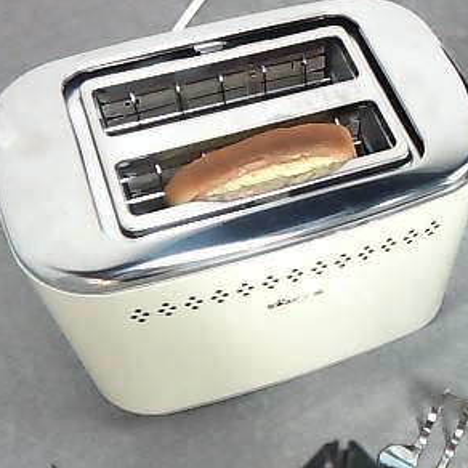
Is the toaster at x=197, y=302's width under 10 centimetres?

no

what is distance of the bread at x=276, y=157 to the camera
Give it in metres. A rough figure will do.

0.36 metres

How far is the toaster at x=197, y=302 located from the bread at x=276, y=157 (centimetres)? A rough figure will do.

8 centimetres

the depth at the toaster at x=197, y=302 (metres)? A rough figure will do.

0.36 metres

